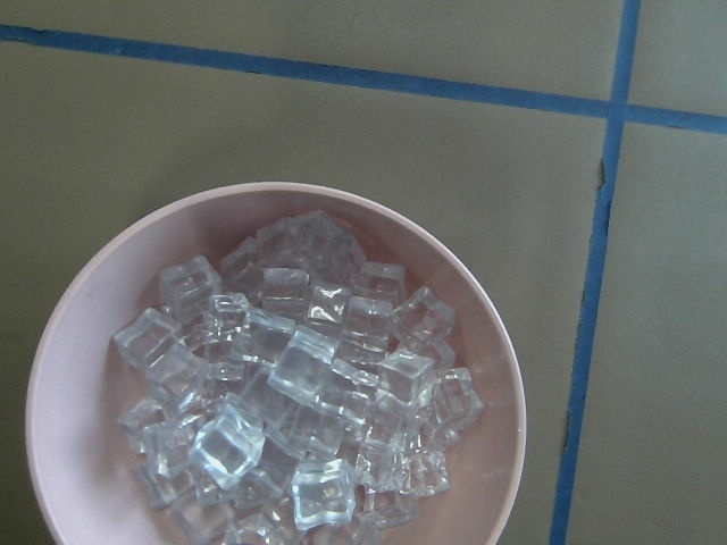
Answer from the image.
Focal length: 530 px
(1) Out of the spot at pixel (130, 249) and the spot at pixel (133, 437), which one is the farther away?
Solution: the spot at pixel (133, 437)
(2) In terms of depth, which comes first from the camera: the spot at pixel (394, 459) or the spot at pixel (592, 521)?
Solution: the spot at pixel (394, 459)
(3) How far are the spot at pixel (592, 521) and the spot at pixel (394, 459) from each other?
Solution: 15.3 centimeters
(4) Camera distance of the spot at pixel (322, 259)?
Solution: 24.9 centimeters
(5) how far away is the spot at pixel (273, 450) from the camera in this shot
Solution: 24.8 centimeters
(6) From where this photo was taken, how far away is the spot at pixel (368, 506)?
Solution: 26.0 centimeters
